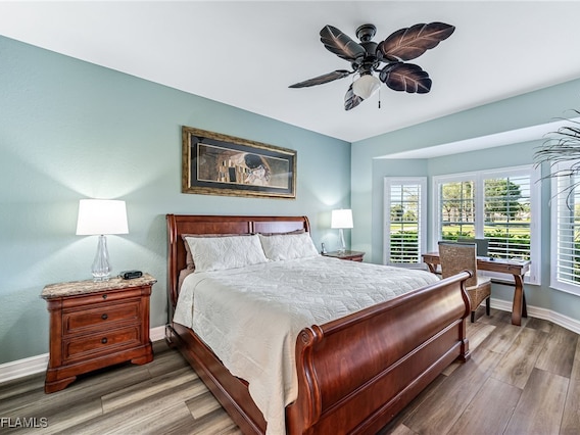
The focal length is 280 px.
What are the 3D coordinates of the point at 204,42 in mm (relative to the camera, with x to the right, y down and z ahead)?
(-717, -1490, 2400)

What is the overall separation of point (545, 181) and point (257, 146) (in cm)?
390

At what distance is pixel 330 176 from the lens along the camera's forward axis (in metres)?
4.94

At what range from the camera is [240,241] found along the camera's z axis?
322cm

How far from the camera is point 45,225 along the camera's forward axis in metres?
2.58

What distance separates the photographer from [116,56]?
2.67m

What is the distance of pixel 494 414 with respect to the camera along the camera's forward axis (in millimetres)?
1831

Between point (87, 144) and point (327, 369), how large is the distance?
2.91 meters

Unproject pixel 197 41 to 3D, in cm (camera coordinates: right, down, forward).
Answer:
(-77, -149, 239)

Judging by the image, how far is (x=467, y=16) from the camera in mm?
1952

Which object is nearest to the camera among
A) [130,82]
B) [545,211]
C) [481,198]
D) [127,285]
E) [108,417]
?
[108,417]

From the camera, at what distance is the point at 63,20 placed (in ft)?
7.35

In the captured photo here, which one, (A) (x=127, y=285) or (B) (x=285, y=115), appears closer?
(A) (x=127, y=285)

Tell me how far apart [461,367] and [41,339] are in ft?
12.3

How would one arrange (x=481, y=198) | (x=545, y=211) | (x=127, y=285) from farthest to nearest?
1. (x=481, y=198)
2. (x=545, y=211)
3. (x=127, y=285)

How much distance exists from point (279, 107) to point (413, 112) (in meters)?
1.85

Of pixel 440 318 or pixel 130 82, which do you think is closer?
pixel 440 318

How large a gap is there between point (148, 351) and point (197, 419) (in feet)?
3.28

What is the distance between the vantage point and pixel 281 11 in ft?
6.55

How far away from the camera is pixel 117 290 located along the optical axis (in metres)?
2.44

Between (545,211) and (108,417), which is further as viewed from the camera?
(545,211)

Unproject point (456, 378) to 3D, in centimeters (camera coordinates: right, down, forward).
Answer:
(141, 135, 226)

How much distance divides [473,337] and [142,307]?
3.46 meters
